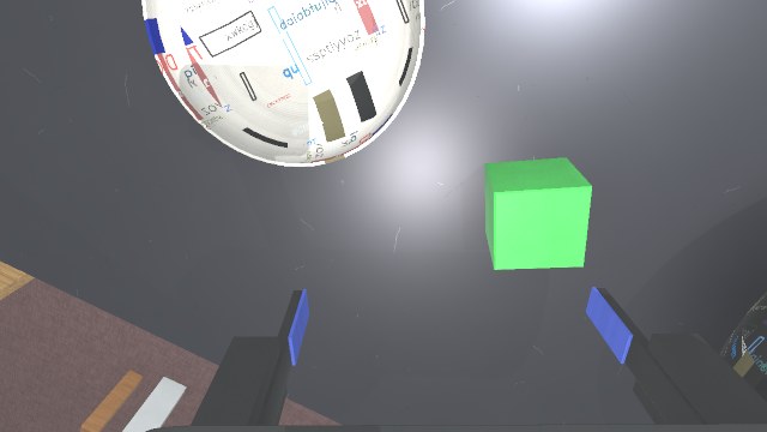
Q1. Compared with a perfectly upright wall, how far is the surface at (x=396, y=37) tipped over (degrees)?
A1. 57

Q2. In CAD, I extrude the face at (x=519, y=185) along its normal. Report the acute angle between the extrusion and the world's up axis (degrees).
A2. 89

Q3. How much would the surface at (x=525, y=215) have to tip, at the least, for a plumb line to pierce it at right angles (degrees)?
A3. 0

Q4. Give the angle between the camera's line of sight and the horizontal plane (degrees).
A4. 63

